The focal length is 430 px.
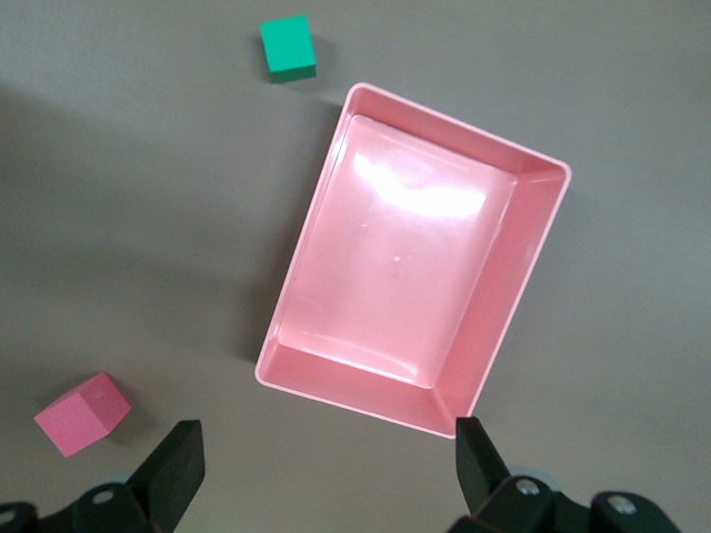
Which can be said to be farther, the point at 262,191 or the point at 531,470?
the point at 531,470

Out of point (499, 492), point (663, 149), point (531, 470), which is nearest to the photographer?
point (499, 492)

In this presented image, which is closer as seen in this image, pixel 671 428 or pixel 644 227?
pixel 644 227

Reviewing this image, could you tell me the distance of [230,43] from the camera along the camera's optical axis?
478mm

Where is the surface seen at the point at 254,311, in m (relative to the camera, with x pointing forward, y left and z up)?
(0.537, 0.129, -0.054)

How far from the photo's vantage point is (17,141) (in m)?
0.480

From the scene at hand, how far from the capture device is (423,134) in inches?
19.53

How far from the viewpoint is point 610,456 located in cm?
61.3

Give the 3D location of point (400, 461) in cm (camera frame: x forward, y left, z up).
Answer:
(59.0, -5.8, -26.6)

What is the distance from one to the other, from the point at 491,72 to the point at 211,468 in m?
0.616

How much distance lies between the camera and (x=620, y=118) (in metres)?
0.527

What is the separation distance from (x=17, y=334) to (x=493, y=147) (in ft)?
1.973

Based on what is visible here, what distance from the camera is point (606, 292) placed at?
56.8 centimetres

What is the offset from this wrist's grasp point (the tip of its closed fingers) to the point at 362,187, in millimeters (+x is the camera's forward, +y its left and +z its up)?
(355, -16, 158)

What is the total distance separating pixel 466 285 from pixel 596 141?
0.240 meters

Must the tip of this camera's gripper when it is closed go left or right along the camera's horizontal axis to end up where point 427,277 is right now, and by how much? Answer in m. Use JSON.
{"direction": "right", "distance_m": 0.098}

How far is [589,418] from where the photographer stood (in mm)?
599

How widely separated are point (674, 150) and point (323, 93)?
1.464ft

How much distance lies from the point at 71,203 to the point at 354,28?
0.385m

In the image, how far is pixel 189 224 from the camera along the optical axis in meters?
0.511

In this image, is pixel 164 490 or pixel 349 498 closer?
pixel 164 490

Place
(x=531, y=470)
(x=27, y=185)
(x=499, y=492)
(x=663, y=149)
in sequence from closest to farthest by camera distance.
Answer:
1. (x=499, y=492)
2. (x=27, y=185)
3. (x=663, y=149)
4. (x=531, y=470)

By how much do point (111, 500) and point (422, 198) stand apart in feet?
1.536

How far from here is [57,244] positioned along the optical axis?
1.653 feet

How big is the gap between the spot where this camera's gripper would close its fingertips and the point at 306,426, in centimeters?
43.8

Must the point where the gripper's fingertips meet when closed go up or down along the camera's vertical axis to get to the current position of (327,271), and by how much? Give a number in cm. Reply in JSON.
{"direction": "up", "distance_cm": 5.6}

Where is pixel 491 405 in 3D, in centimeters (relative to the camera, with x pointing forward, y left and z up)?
(58.5, -18.2, -18.8)
